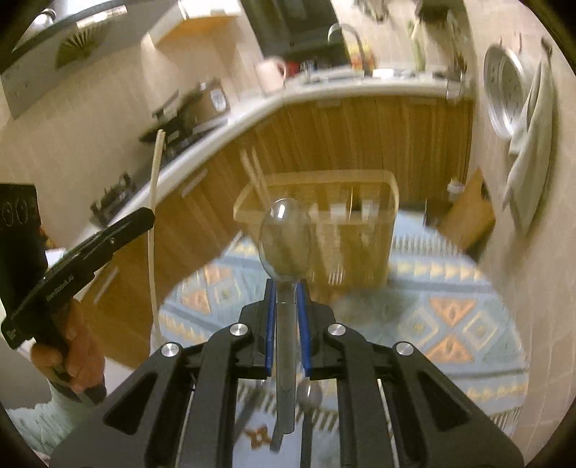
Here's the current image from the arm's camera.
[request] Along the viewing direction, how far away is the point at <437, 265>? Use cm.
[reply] That's 29.0 centimetres.
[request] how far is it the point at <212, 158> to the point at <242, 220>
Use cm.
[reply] Around 65.8 centimetres.
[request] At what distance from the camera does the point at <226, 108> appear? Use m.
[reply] I'd say 1.155 metres.
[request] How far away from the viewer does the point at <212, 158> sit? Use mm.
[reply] 807 millimetres, roughly.
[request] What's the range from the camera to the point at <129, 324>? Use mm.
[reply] Estimated at 570 millimetres.
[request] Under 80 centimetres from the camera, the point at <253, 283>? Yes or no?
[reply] Yes
